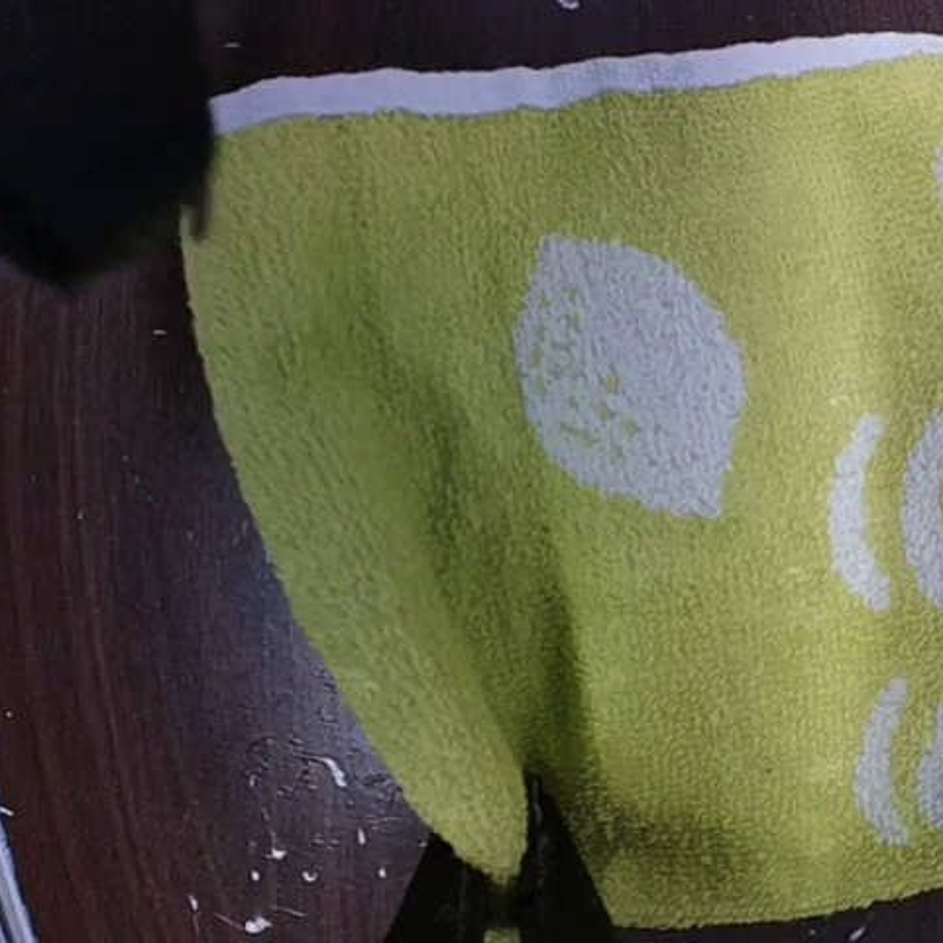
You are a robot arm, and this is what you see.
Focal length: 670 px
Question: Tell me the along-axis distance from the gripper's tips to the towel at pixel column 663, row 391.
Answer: 1.8cm.

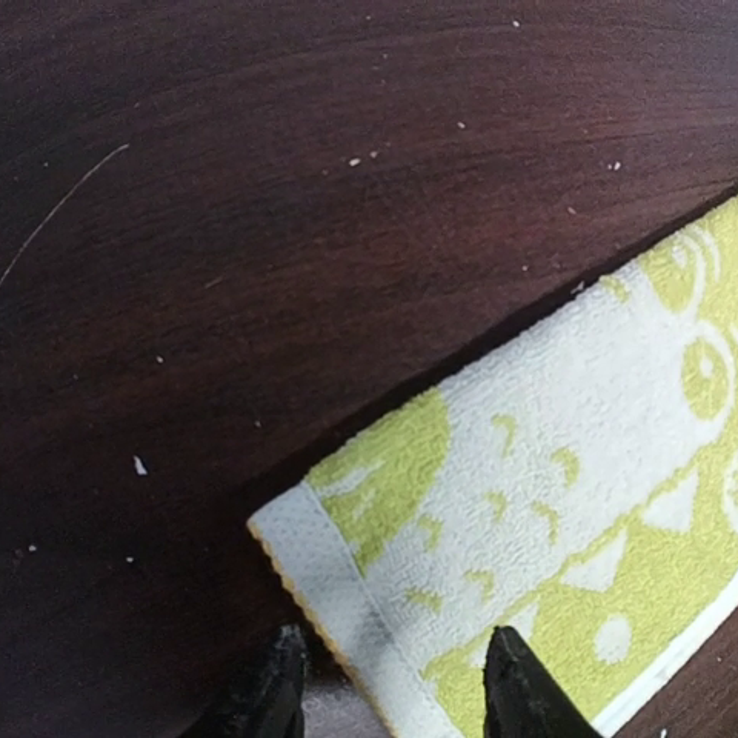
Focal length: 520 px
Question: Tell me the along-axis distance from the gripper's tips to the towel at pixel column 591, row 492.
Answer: 4.2cm.

